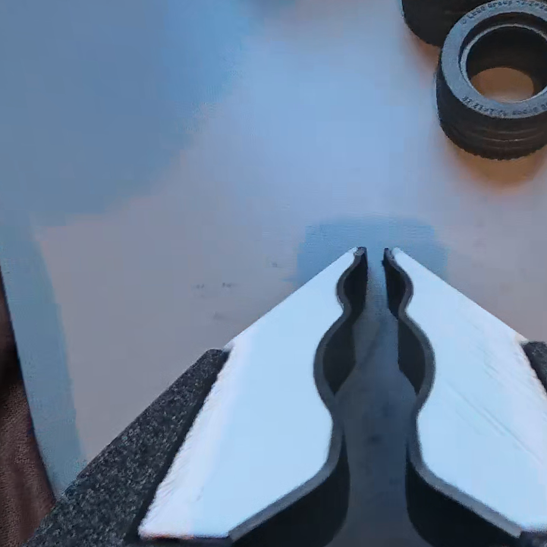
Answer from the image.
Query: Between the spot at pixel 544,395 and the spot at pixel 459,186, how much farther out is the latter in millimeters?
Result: 75 mm
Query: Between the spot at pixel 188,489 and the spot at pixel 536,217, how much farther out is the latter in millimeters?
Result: 67 mm
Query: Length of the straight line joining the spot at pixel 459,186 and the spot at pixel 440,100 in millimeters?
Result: 27 mm
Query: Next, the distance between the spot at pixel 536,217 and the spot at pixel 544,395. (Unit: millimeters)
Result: 83 mm
